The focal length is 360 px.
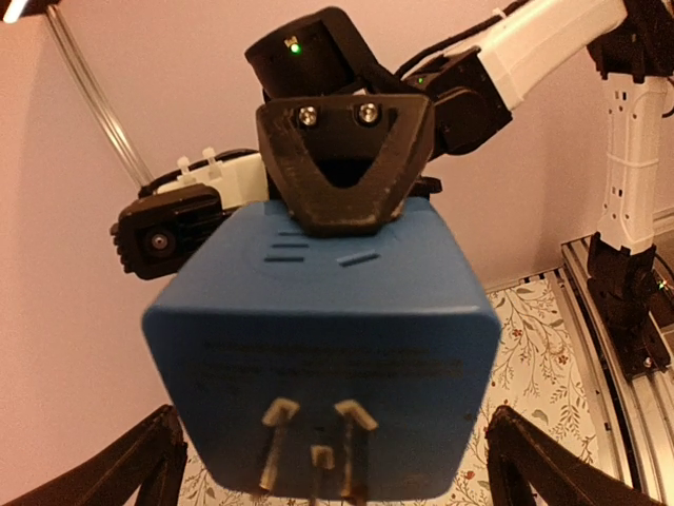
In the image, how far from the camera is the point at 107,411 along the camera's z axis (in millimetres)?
502

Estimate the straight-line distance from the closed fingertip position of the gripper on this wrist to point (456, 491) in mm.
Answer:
371

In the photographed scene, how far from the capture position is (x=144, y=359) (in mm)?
609

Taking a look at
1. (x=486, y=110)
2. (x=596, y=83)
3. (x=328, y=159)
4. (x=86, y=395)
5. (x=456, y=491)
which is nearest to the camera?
(x=328, y=159)

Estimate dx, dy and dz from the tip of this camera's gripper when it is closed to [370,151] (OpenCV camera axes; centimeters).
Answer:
(1.2, -8.6, 3.0)

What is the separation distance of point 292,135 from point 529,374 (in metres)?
0.47

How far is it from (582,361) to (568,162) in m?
0.32

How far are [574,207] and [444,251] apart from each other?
0.64m

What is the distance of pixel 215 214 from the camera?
0.511 ft

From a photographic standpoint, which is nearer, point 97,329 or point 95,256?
point 97,329

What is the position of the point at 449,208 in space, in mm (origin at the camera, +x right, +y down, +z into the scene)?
(201, -68, 602)

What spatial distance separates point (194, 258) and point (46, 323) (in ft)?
1.98

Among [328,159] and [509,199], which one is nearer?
[328,159]

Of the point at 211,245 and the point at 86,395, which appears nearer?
the point at 211,245

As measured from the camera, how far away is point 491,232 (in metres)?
0.61

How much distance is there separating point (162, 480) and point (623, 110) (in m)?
0.44

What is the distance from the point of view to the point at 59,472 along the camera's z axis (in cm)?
37.7

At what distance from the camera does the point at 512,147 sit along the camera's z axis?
52.1 centimetres

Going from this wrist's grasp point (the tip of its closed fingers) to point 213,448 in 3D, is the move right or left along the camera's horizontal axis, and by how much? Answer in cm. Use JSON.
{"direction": "left", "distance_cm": 2.5}

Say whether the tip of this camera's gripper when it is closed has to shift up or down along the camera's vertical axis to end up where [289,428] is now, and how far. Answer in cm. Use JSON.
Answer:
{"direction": "up", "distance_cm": 2.1}

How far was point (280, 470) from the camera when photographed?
0.06 metres

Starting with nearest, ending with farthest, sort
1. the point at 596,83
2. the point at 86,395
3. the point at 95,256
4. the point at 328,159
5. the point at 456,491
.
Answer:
the point at 328,159 < the point at 456,491 < the point at 596,83 < the point at 86,395 < the point at 95,256

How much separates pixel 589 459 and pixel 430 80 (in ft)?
1.37

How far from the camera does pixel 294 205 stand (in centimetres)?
8.3

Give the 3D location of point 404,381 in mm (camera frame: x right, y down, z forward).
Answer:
(11, 21, 53)

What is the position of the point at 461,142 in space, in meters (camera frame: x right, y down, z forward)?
(0.080, -0.065, 0.209)

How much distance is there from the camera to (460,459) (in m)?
0.06
